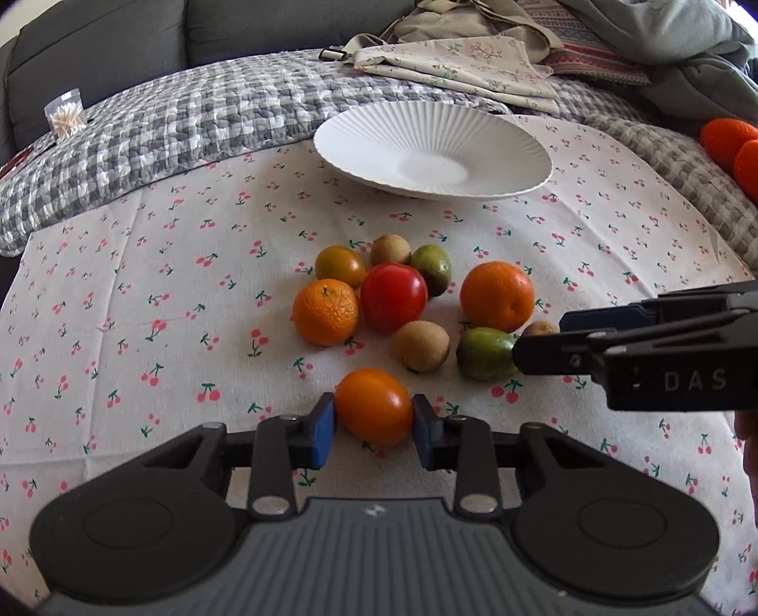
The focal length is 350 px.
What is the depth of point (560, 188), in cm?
31.1
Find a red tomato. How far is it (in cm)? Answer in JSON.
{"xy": [393, 296], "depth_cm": 18.8}
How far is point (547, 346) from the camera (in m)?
0.142
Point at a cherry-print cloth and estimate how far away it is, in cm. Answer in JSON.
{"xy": [142, 332], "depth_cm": 20.4}
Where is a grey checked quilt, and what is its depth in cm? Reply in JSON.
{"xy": [190, 123], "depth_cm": 32.3}
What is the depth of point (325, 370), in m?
0.185
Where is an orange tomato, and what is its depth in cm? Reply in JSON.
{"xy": [374, 403], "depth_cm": 13.8}
